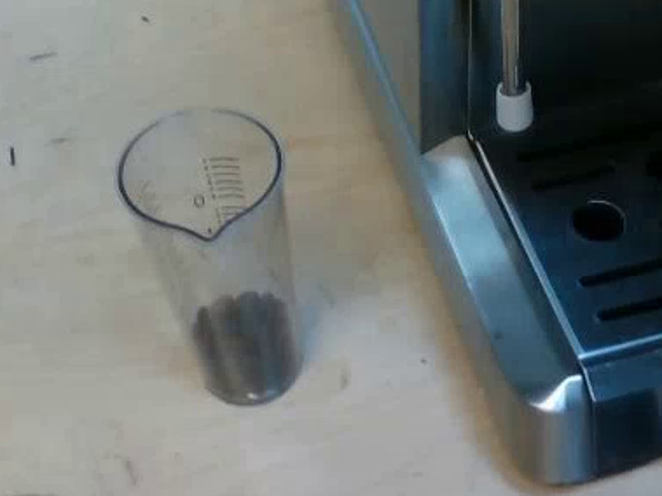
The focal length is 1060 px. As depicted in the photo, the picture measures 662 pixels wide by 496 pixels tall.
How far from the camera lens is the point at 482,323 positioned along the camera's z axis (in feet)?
1.202

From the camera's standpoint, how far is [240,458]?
396 millimetres

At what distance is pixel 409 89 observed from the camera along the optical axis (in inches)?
16.20

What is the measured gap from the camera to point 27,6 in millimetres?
571

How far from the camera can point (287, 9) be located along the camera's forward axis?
21.88 inches

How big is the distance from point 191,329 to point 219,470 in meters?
0.059

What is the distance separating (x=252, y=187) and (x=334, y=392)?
92 millimetres

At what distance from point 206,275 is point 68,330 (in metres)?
0.126

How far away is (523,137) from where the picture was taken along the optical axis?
0.410m

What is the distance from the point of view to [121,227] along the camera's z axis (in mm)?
471

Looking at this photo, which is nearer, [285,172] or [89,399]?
[89,399]

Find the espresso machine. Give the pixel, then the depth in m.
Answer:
[400,6], 0.397 m

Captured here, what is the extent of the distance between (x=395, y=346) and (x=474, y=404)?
0.134 feet

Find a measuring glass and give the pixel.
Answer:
(213,259)

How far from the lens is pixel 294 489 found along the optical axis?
0.386m

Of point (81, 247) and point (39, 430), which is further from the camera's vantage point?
point (81, 247)

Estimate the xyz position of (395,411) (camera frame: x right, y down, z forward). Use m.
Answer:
(0.025, 0.063, 0.403)

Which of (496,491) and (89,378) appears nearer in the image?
(496,491)

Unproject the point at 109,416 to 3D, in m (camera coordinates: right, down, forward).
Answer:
(-0.086, 0.066, 0.411)
